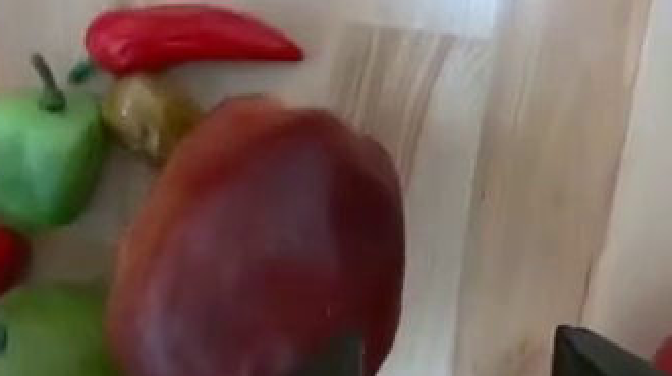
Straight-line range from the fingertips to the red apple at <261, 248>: 4.9 centimeters.
